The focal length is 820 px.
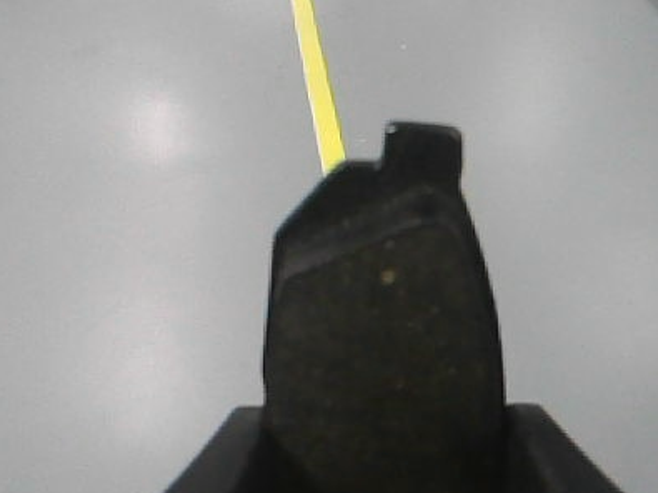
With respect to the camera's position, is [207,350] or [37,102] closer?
[207,350]

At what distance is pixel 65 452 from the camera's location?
1309 mm

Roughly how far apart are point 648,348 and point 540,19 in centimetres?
123.3

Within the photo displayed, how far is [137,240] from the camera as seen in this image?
1.68 metres

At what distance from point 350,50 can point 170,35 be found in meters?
0.51

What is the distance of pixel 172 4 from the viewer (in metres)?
2.47

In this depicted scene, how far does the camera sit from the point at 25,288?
1.59 meters

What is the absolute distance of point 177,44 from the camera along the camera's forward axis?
89.59 inches

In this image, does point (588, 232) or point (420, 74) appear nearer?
point (588, 232)

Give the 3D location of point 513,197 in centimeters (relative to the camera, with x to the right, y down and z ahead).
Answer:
(39.1, -10.4, 171.5)

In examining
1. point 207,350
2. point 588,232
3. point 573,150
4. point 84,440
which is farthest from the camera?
point 573,150

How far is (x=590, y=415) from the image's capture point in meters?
1.29

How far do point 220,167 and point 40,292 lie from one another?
473mm

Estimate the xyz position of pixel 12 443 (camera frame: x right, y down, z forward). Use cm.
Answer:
(-49.3, 31.0, 132.9)

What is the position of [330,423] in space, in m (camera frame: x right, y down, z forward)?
(0.000, 0.025, 0.117)

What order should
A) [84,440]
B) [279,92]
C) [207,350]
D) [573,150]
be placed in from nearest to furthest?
[84,440]
[207,350]
[573,150]
[279,92]

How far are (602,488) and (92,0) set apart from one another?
262.7cm

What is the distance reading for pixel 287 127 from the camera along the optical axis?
1946mm

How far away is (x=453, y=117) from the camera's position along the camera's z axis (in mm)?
1897

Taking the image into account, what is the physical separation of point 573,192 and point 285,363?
1692 mm

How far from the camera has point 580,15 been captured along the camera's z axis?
7.583 ft

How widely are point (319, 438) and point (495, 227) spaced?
61.75 inches

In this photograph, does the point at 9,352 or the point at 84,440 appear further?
the point at 9,352
